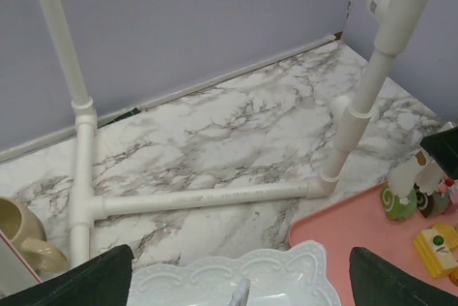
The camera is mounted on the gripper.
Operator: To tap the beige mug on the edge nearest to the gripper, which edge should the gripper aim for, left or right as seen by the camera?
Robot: Right
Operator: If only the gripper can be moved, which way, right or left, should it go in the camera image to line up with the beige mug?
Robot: Left
